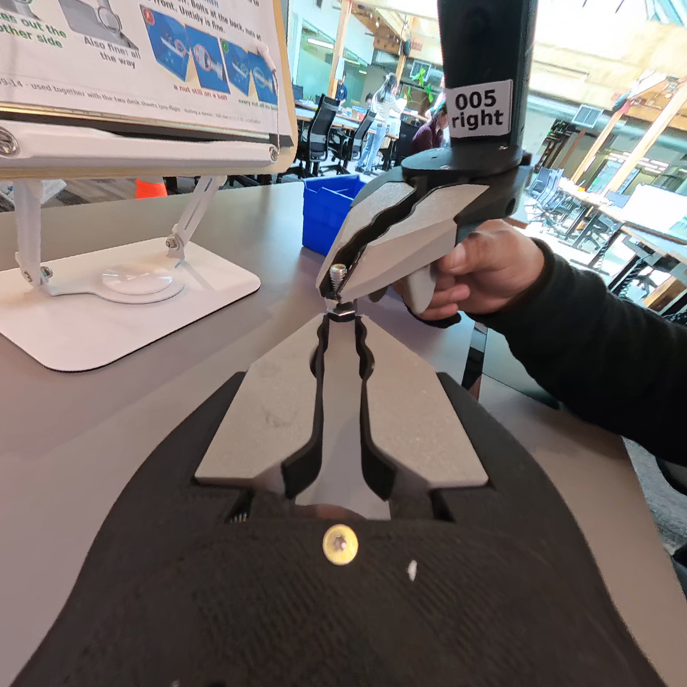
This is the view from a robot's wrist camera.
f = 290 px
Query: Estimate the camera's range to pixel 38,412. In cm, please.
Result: Somewhere near 19.1 cm.
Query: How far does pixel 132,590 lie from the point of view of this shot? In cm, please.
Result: Its depth is about 4.5 cm.
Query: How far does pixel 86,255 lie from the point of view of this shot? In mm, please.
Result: It's 327 mm away.
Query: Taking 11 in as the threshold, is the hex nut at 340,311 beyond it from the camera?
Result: nope
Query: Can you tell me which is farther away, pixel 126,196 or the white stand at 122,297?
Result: Farther: pixel 126,196
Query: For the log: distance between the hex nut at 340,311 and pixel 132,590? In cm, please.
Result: I'd say 10.9 cm.
